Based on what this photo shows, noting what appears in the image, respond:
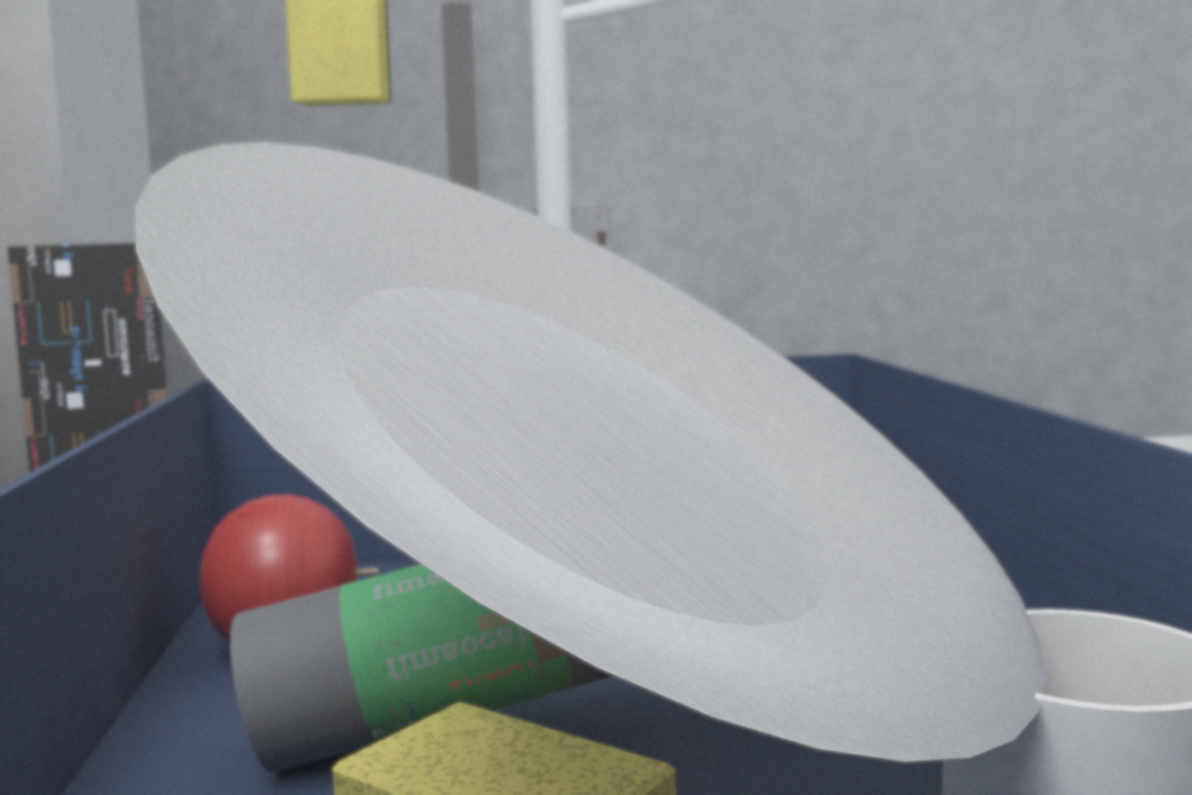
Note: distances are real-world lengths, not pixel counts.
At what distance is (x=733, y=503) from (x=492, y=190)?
340.5cm

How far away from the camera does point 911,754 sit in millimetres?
226

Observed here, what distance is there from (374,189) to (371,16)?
46.6 centimetres

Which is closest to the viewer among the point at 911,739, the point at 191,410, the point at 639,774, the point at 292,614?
the point at 911,739

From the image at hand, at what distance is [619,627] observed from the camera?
8.99 inches

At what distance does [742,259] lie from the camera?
11.333 feet

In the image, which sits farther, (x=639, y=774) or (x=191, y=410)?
(x=191, y=410)

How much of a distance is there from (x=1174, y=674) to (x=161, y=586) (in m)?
0.442

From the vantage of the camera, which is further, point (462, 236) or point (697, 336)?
point (697, 336)

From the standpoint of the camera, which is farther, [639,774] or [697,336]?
[697,336]

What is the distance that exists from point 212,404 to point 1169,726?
551mm

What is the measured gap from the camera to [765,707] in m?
0.219

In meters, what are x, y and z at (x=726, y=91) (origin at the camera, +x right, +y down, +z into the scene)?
(0.386, -0.902, 3.397)

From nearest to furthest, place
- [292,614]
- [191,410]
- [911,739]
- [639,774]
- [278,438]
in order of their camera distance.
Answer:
1. [278,438]
2. [911,739]
3. [639,774]
4. [292,614]
5. [191,410]

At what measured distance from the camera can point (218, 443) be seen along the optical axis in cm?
68.4

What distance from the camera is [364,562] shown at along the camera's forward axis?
27.73 inches

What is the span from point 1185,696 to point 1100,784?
63 millimetres

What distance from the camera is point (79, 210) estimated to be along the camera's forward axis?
1.653 meters

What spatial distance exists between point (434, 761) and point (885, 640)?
6.07 inches

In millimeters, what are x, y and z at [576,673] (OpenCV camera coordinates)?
(-7, 102, 424)

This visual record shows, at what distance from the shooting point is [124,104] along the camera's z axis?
1.898 metres

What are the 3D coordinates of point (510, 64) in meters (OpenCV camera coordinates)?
(-0.264, -1.032, 3.574)

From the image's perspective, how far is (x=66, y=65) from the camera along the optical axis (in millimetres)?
1623
